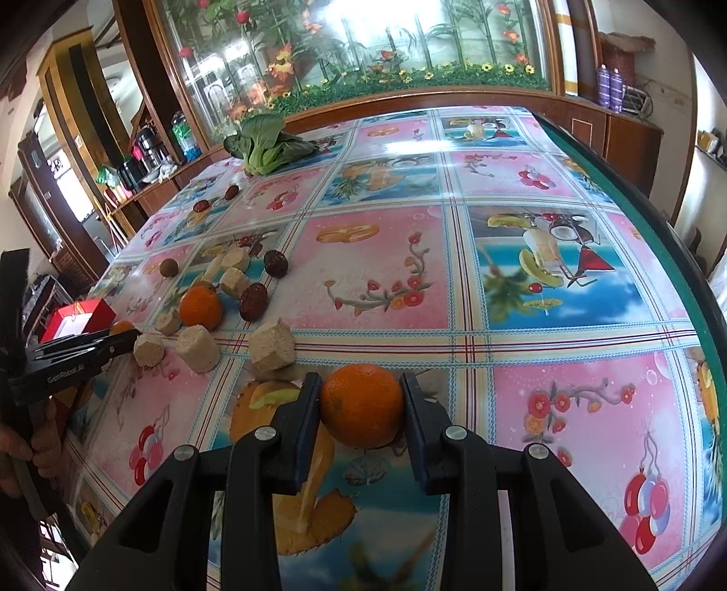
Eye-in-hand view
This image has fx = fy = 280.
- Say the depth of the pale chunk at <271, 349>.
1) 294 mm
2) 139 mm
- 2
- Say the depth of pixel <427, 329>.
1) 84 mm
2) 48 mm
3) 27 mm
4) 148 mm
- 4
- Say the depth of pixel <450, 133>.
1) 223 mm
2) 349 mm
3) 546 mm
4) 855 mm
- 2
